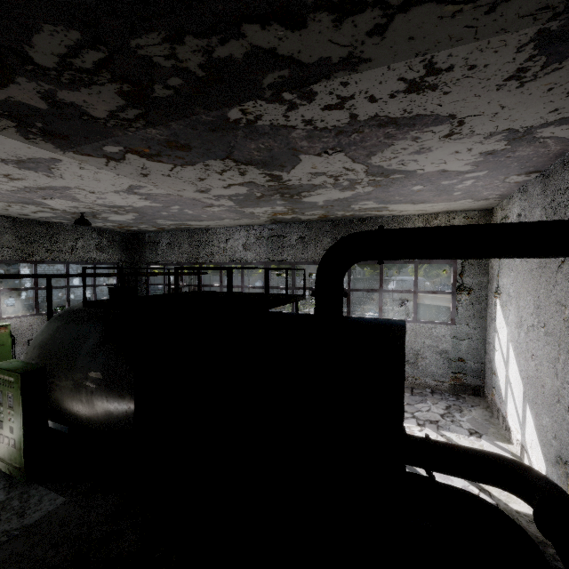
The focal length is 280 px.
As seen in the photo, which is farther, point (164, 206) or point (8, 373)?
point (164, 206)

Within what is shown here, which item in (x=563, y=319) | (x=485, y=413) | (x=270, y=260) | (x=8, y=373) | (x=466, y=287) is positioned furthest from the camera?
(x=270, y=260)

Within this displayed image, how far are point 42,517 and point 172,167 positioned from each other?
7315mm

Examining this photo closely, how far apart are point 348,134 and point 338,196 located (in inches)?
157

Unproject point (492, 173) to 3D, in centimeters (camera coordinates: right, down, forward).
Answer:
(479, -255, 654)

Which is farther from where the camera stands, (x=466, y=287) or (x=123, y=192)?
(x=466, y=287)

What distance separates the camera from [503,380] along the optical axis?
8531mm

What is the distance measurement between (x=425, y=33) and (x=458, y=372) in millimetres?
11269

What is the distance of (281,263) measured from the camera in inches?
534

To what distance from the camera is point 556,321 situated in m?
5.61

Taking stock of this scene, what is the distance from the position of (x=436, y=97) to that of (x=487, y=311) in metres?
9.26

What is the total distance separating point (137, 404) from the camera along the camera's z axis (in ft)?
17.9

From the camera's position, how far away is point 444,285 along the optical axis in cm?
3966

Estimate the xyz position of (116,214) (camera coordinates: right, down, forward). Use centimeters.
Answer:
(-676, -282, 1148)

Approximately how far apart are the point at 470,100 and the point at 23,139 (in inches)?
276

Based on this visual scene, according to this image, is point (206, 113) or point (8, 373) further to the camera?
point (8, 373)

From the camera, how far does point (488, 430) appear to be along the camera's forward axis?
27.3 feet

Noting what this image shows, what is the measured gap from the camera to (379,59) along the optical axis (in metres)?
3.01

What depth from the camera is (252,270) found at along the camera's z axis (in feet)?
178

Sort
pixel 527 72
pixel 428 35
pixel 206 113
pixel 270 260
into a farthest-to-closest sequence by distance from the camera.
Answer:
pixel 270 260
pixel 206 113
pixel 527 72
pixel 428 35

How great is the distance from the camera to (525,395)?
6953 mm

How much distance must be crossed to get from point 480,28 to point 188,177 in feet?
19.4

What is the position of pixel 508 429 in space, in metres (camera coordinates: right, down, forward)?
(6.32, 4.09, 8.01)
